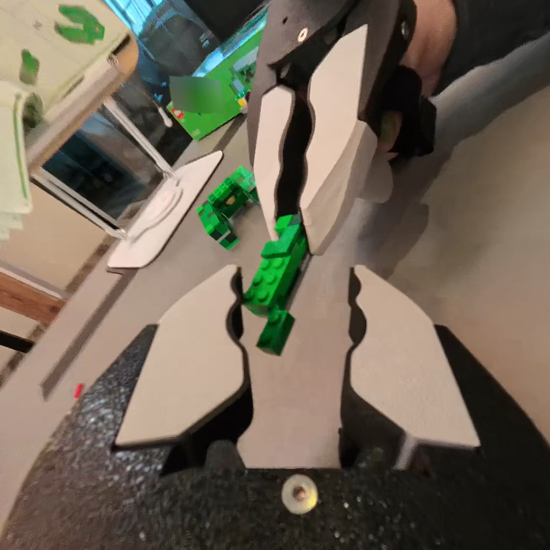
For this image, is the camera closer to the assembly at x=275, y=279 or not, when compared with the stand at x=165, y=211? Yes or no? yes
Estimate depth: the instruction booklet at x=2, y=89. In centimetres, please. roughly 30.2 cm
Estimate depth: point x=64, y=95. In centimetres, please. roughly 37.9 cm
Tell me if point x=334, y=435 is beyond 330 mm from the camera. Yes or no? no
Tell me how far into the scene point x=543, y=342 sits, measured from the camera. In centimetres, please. roughly 10.7 cm
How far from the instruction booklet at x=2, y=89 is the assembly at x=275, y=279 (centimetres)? roughly 35.2 cm
